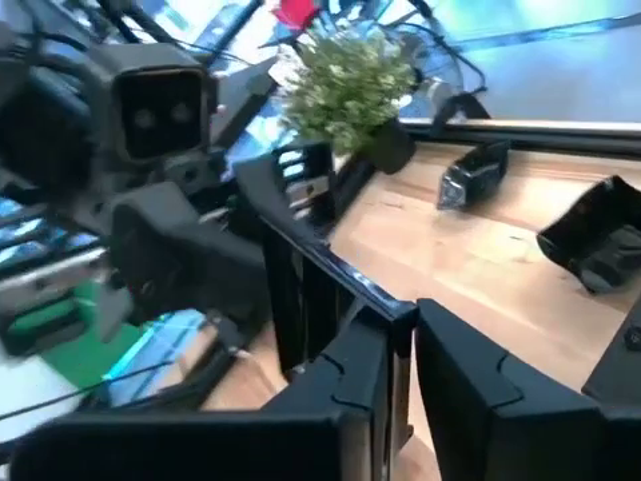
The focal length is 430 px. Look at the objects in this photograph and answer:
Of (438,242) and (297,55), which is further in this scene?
(297,55)

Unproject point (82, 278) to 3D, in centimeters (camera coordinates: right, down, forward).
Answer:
(-10.3, 1.7, 19.8)

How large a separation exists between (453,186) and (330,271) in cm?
42.0

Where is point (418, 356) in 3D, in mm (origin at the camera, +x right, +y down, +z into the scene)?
(22, 26, 96)

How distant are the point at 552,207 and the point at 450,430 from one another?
0.395 metres

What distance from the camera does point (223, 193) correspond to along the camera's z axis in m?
0.227

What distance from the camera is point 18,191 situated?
0.799 ft

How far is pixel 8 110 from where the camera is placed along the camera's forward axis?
226 mm

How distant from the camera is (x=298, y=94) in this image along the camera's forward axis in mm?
546

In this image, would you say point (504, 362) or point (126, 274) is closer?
point (504, 362)

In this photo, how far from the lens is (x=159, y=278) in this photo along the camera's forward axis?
0.194 m

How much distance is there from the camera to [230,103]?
1.129 meters

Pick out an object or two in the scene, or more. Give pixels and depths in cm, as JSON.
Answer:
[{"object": "thin dark mini plate", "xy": [310, 289], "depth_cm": 13.1}]

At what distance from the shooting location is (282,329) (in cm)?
14.7

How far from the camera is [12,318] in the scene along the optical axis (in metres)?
0.187

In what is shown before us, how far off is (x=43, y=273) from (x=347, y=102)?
41.6cm

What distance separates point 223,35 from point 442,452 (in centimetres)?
329.9
